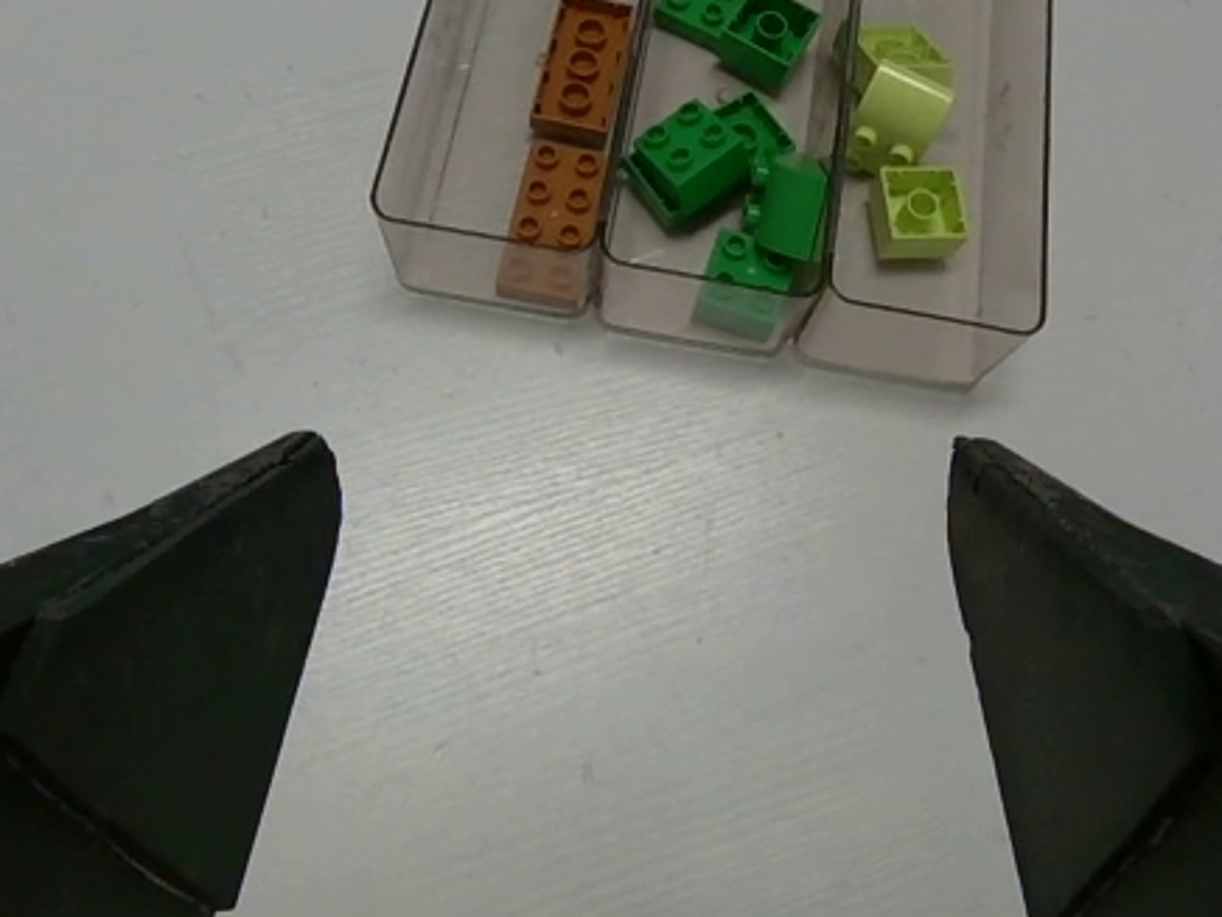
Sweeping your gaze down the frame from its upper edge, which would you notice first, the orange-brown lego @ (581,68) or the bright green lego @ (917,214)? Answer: the orange-brown lego
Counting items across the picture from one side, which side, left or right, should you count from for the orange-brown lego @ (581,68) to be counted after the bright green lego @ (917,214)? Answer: right
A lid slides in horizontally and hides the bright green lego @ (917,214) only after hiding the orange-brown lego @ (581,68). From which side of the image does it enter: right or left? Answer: left
